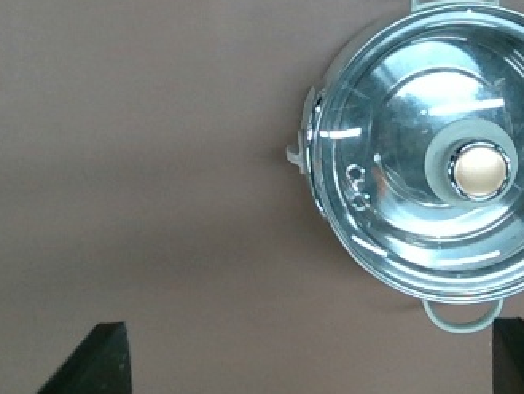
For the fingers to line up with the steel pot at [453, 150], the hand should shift 86 mm right.
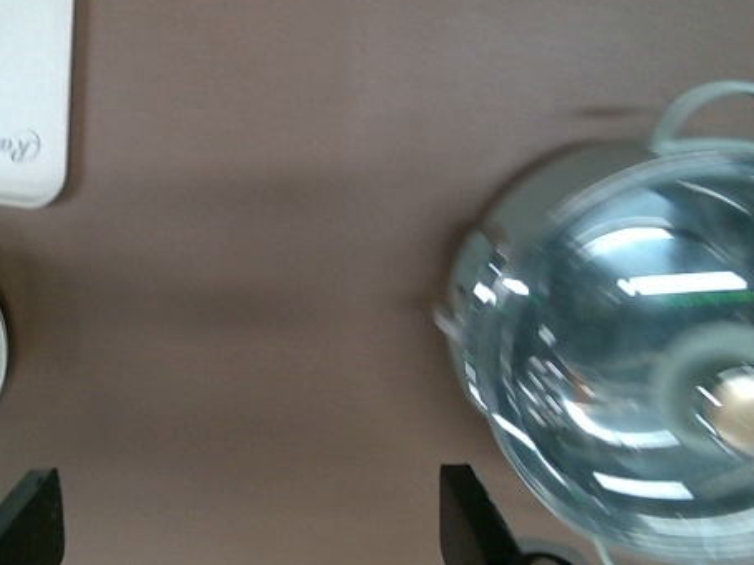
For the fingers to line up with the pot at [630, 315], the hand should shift 247 mm right.
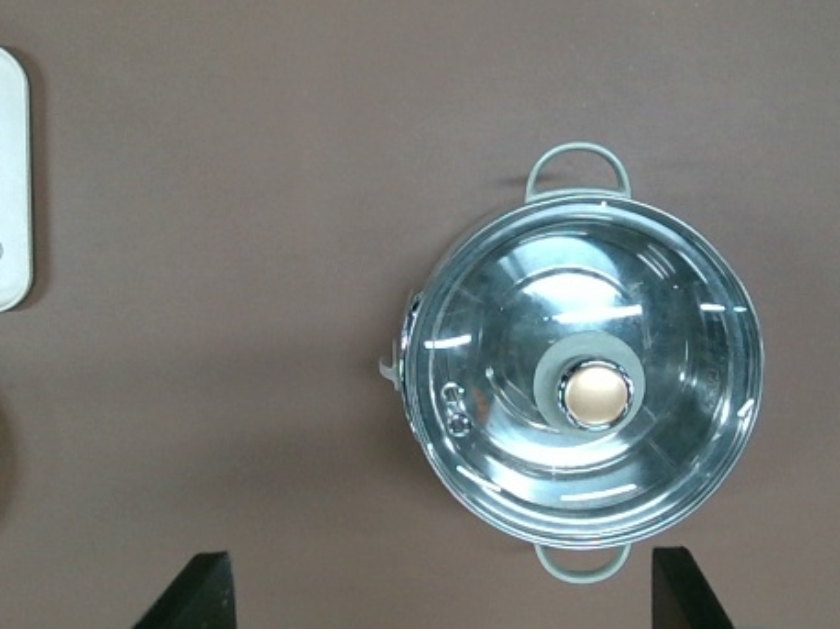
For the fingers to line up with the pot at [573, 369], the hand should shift 63 mm right.
